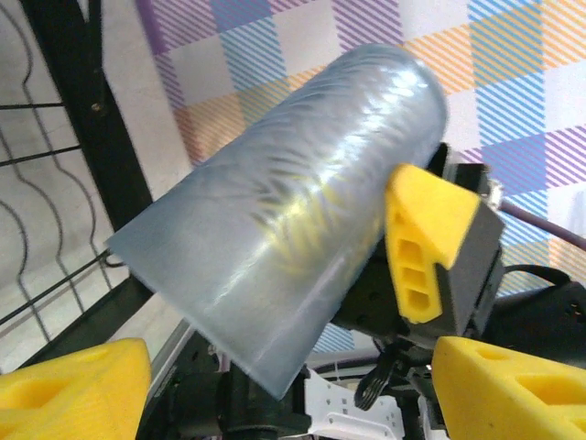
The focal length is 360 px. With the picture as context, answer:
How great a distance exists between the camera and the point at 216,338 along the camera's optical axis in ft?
0.315

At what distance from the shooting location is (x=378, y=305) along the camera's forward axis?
193 mm

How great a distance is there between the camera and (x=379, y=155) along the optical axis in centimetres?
13.1

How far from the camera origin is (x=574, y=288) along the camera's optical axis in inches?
8.50

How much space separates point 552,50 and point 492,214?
506mm

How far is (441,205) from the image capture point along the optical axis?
0.130 m

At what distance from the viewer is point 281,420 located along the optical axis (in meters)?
0.329

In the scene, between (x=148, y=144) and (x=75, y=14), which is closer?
(x=75, y=14)

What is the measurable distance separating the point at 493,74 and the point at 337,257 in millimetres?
527

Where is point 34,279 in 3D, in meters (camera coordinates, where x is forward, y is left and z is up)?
(0.269, 0.192, -0.044)

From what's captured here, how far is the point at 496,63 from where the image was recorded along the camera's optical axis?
50.4 cm

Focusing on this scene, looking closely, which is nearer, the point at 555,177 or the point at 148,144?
the point at 148,144

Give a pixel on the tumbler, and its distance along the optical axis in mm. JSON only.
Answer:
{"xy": [293, 202], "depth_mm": 111}

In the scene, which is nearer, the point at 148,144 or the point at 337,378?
the point at 148,144

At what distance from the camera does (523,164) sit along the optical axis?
54.6cm

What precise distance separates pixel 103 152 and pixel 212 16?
331 mm

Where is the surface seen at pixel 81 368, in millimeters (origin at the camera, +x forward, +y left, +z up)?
(73, 42, -30)

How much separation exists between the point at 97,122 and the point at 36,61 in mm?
68
